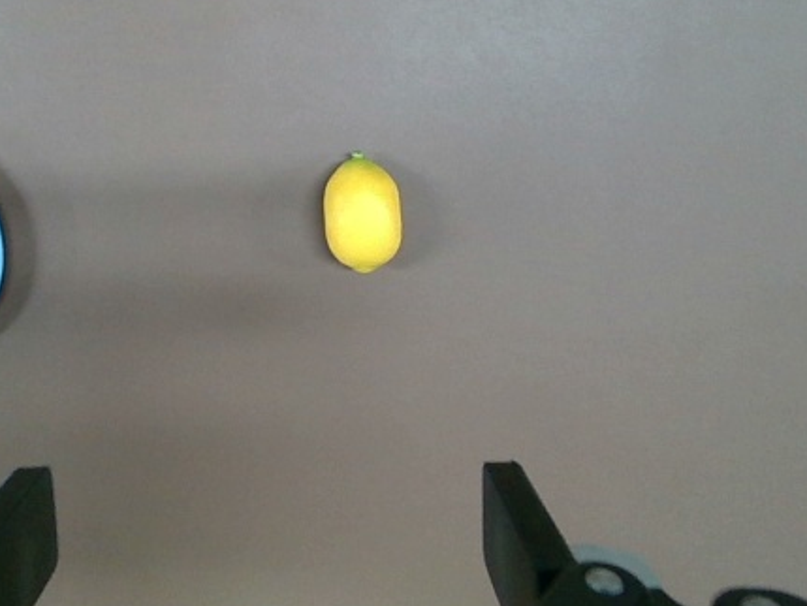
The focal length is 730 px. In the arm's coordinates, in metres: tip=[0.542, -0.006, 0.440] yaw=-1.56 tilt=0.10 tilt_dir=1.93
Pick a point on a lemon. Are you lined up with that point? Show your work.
Lemon: at (362, 206)
Going straight down, the gripper lands at: (345, 210)
Gap right in the image ≈ 0.012 m
Gap up in the image ≈ 0.004 m
Image right, in the arm's axes = (cos(yaw), sin(yaw)) = (cos(-1.56), sin(-1.56)) = (0.011, -1.000)
Image up, in the arm's axes = (-sin(yaw), cos(yaw)) = (1.000, 0.011)
Move = gap right × image right + gap up × image up = 0.012 × (0.011, -1.000) + 0.004 × (1.000, 0.011) = (0.004, -0.012) m
New position = tip + move = (0.542, -0.006) + (0.004, -0.012) = (0.546, -0.018) m
Length of the move = √(0.004² + (-0.012)²) = 0.013 m
Lined up (within 0.02 m)? 0.013 < 0.02, so yes
